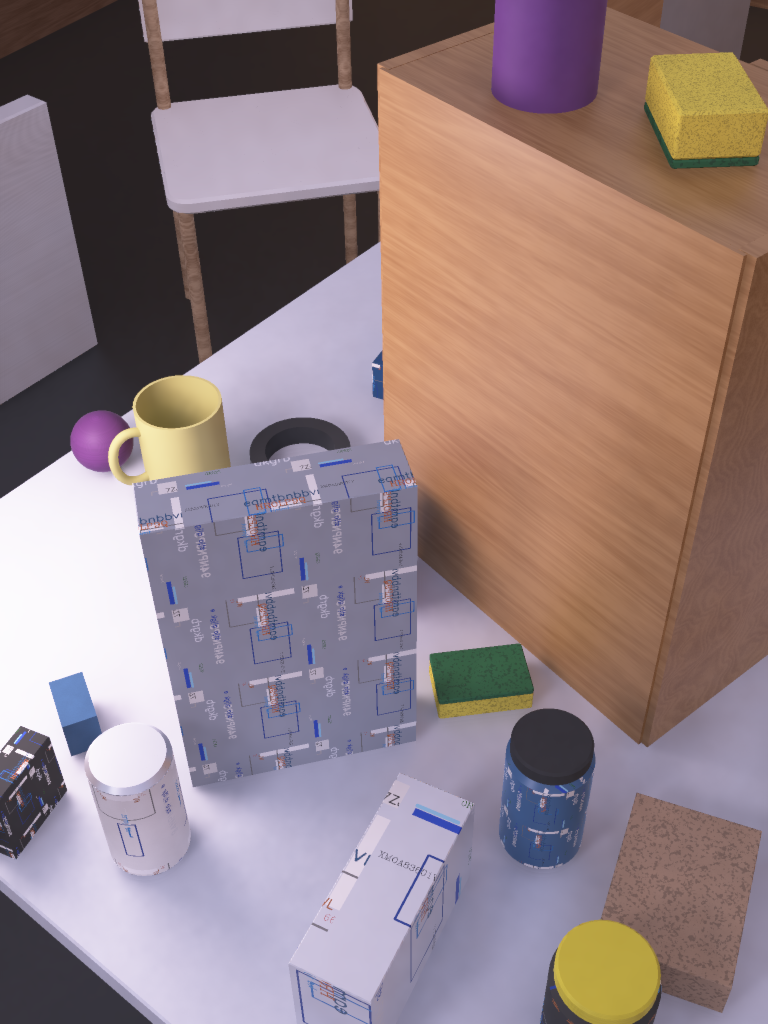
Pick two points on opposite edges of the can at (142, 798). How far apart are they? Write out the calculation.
Real span ~ 6.3 cm
Opposite edges: (97, 808), (180, 790)
Apparent span = sqrt((180 - 97)**2 + (808 - 790)**2) = 85 px
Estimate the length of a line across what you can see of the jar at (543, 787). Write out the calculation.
Real span ~ 6.5 cm
Opposite edges: (503, 783), (589, 793)
Apparent span = sqrt((589 - 503)**2 + (793 - 783)**2) = 87 px
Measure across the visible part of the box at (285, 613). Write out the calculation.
Real span ~ 19.5 cm
Opposite edges: (161, 635), (416, 592)
Apparent span = sqrt((416 - 161)**2 + (635 - 592)**2) = 259 px
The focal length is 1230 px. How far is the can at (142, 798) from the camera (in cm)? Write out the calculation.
Distance = focal length * real span / apparent span = 1230 * 6.3 / 85 = 91.2 cm
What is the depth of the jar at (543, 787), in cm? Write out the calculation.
Distance = focal length * real span / apparent span = 1230 * 6.5 / 87 = 91.9 cm
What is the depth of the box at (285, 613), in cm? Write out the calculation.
Distance = focal length * real span / apparent span = 1230 * 19.5 / 259 = 92.6 cm
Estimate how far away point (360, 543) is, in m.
0.893
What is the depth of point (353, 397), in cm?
143.1
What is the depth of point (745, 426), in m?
0.846
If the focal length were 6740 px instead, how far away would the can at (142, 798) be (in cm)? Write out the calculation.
Distance = focal length * real span / apparent span = 6740 * 6.3 / 85 = 499.6 cm
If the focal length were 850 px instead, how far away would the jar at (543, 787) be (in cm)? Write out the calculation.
Distance = focal length * real span / apparent span = 850 * 6.5 / 87 = 63.5 cm
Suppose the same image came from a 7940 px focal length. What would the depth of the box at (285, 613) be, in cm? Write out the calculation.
Distance = focal length * real span / apparent span = 7940 * 19.5 / 259 = 597.8 cm
